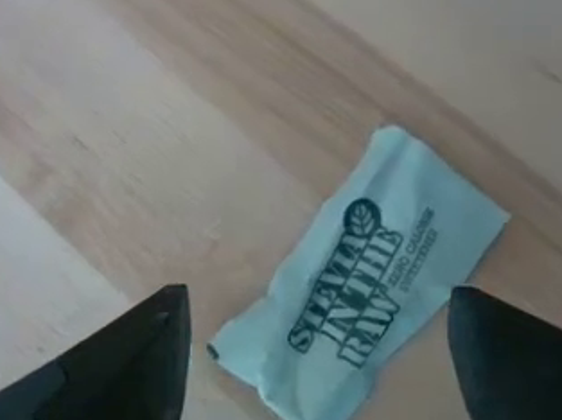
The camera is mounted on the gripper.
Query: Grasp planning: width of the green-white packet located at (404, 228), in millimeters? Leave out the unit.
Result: 29
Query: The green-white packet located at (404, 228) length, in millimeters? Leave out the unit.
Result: 61
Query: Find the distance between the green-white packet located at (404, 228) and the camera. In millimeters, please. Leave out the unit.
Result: 119
